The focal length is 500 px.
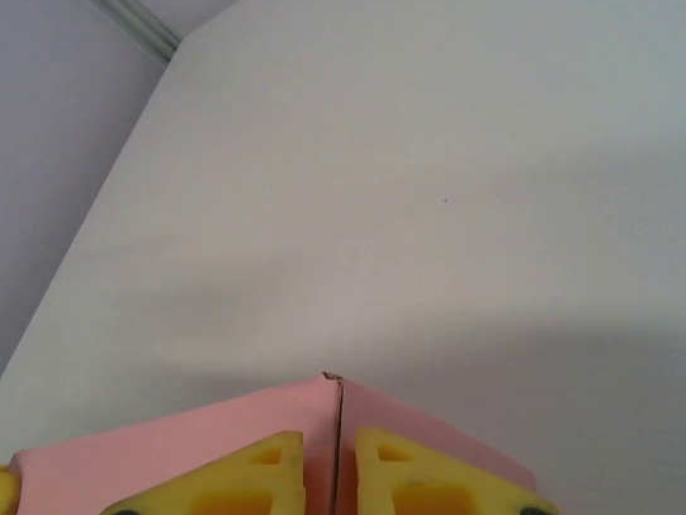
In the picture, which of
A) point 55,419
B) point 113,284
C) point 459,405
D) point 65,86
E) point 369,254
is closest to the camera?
point 459,405

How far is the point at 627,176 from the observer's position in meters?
0.188

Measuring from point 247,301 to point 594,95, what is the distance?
20.9 cm

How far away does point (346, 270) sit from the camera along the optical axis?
0.846 ft

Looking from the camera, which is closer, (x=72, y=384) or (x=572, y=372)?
(x=572, y=372)

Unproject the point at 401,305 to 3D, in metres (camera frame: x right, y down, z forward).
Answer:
(0.026, 0.021, 0.224)

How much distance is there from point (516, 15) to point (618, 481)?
0.238m

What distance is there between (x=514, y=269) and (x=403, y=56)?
18.8 cm

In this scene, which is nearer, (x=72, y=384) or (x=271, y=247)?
(x=271, y=247)

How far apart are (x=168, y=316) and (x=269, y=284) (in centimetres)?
10.4

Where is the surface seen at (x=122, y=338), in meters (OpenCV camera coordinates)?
(-0.173, 0.063, 0.381)

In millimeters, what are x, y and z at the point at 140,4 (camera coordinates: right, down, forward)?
(-300, -373, 719)

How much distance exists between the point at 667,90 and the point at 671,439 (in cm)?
13.3

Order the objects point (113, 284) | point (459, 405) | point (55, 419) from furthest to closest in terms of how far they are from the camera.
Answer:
point (113, 284) → point (55, 419) → point (459, 405)

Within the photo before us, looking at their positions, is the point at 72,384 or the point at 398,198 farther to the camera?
the point at 72,384

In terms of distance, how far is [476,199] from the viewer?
22.8cm

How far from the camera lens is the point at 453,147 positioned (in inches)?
10.03

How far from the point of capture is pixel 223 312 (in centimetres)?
31.0

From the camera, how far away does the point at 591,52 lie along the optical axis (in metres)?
0.229

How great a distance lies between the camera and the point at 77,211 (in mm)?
661

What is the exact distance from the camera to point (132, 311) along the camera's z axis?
1.289ft

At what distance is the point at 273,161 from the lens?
36.6 centimetres

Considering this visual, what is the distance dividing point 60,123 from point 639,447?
2.388 ft
